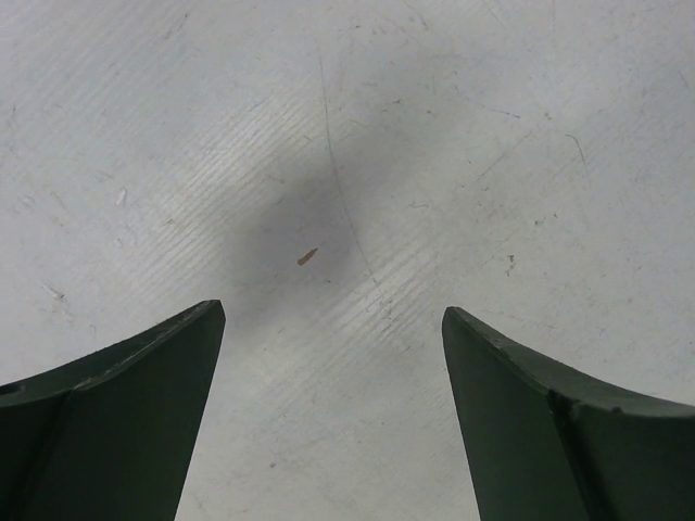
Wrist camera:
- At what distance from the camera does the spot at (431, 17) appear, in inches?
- Around 8.1in.
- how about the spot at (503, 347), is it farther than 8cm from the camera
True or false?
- true
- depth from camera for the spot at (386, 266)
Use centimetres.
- That's 22.8cm.
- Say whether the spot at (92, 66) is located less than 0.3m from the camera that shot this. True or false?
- true
